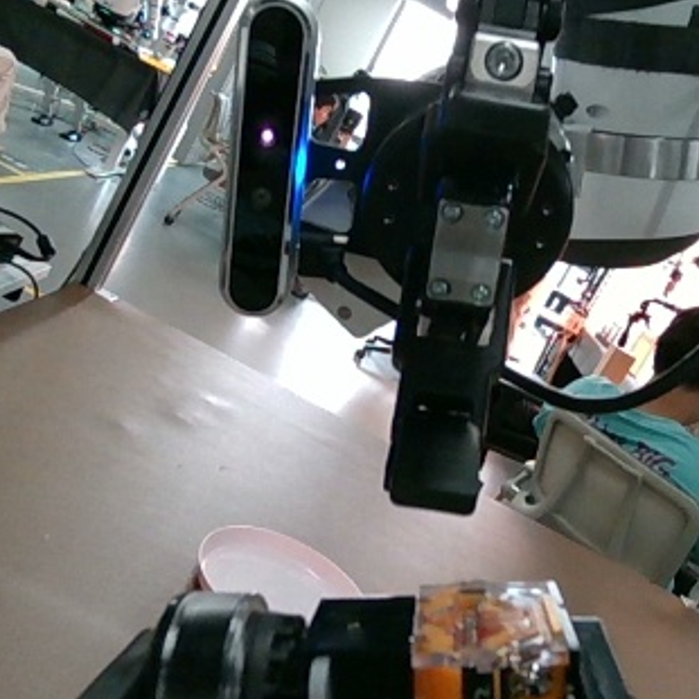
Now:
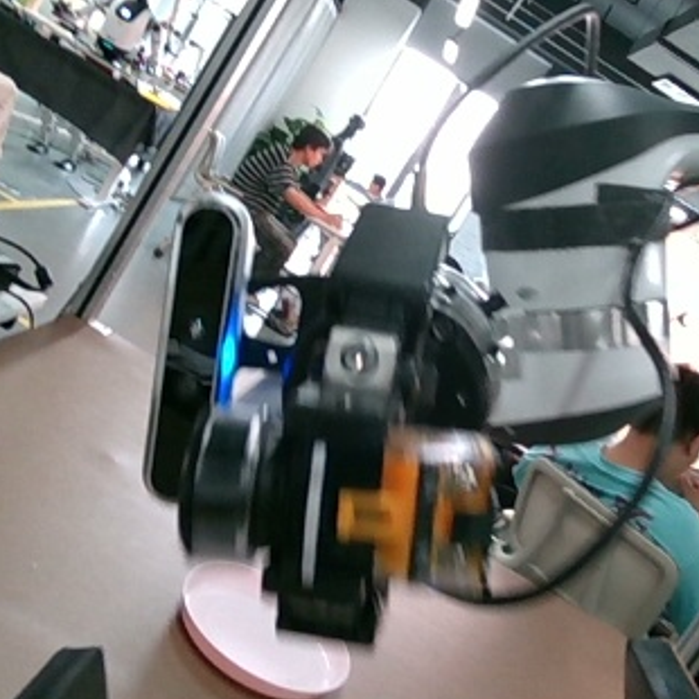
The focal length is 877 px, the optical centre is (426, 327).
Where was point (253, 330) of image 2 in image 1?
moved
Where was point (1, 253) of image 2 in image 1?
[1, 224]
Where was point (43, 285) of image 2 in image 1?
[46, 254]
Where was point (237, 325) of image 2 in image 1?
moved
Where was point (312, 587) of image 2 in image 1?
moved
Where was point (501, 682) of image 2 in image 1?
hidden
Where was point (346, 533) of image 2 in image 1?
moved
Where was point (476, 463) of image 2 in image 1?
moved
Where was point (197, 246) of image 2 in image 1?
moved
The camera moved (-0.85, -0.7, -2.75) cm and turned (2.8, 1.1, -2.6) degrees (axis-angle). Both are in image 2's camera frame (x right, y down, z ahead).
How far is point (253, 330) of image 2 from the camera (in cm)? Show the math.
In image 1: it moved, so can't triangulate
Depth ≈ 36.7 cm
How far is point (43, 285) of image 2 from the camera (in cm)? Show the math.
In image 1: (46, 254)
Lens distortion: small
With the camera's turn undone = (46, 254) rotated by (-2.8, -1.1, 2.6) degrees = (30, 279)
Parallax in x = 30 - 43 = -13 px
Pixels from centre = 30 - 426 = -396 px
Depth = (focal length · move right - pixels from centre · move ahead) / parallax = (877 · (-0.85) - (-396) · (-2.75)) / (-13) = (-745.45 - 1089) / (-13) = -1834.45 / (-13) = 141.1 cm
